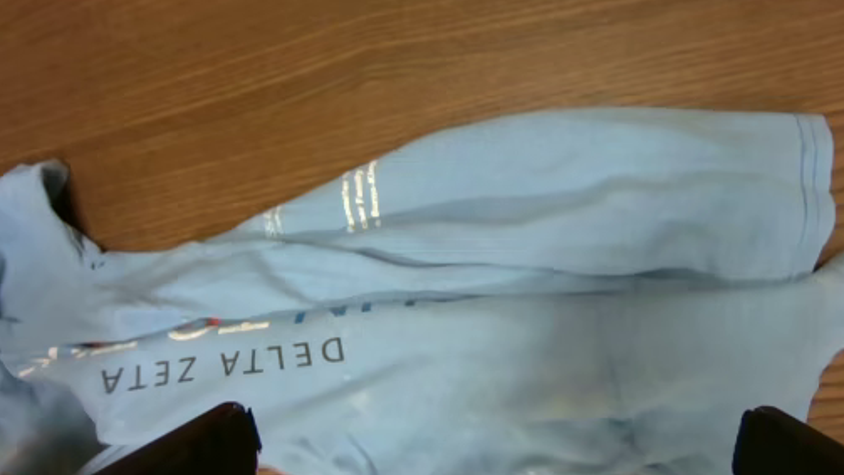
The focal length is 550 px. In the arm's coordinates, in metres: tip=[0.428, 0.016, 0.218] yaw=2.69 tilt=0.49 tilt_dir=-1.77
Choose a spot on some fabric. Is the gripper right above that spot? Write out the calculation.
Fabric: pixel (512, 314)
Where the gripper would land: (549, 312)
Gap right in the picture: about -0.021 m
Gap up in the picture: about -0.002 m
Picture right, in the arm's axes = (cos(yaw), sin(yaw)) = (cos(2.69), sin(2.69)) = (-0.900, 0.436)
Picture up, in the arm's axes = (-sin(yaw), cos(yaw)) = (-0.436, -0.900)
Move = gap right * picture right + gap up * picture up = -0.021 * (-0.900, 0.436) + (-0.002) * (-0.436, -0.900) = (0.020, -0.007) m
Target = tip + move = (0.428, 0.016) + (0.020, -0.007) = (0.448, 0.009) m
Distance to move = sqrt(0.020^2 + (-0.007)^2) = 0.021 m
Lined up (within 0.02 m)? 0.021 >= 0.02, so no
